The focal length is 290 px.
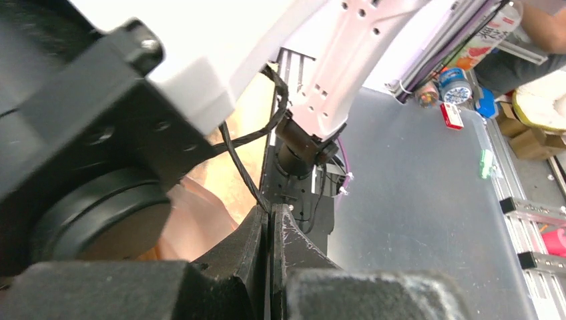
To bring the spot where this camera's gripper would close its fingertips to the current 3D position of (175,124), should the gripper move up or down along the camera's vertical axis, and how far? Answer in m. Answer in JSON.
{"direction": "up", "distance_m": 0.036}

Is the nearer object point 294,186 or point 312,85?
point 312,85

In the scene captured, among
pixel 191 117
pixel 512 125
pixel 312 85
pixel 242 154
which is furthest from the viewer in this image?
pixel 512 125

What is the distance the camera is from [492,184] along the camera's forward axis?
633 millimetres

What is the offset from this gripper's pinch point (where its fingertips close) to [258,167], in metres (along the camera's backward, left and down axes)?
(-0.337, 0.041, -0.017)

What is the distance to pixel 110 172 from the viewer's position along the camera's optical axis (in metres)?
0.07

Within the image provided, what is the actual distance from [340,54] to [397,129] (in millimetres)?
415

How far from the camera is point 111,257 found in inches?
3.16

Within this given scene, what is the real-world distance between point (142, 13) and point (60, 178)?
1.60 inches

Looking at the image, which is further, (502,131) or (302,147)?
(502,131)

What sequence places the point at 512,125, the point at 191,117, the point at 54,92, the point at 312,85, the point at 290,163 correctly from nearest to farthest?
the point at 54,92
the point at 191,117
the point at 312,85
the point at 290,163
the point at 512,125

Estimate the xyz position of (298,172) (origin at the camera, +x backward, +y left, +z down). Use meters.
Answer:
(-0.462, -0.018, 0.015)

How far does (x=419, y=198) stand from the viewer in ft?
1.80

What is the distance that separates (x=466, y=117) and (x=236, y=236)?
0.81m

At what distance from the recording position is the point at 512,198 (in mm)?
596

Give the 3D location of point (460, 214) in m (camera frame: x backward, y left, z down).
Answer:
(-0.560, -0.340, 0.102)

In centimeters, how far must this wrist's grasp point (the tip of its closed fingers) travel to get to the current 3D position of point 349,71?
17.6

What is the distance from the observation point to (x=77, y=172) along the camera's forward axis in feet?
0.21

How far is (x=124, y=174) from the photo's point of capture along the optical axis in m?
0.07

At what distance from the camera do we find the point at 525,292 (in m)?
0.51

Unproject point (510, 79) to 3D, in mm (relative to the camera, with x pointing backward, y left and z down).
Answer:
(-1198, -943, -352)

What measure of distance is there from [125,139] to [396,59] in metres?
0.67

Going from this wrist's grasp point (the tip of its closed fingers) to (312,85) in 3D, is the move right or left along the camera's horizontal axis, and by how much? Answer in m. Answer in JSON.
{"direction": "right", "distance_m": 0.035}

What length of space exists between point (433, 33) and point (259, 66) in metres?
0.62

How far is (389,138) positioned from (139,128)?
0.60 meters

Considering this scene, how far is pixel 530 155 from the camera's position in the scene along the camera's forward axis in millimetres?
2048

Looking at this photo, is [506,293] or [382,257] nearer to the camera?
[382,257]
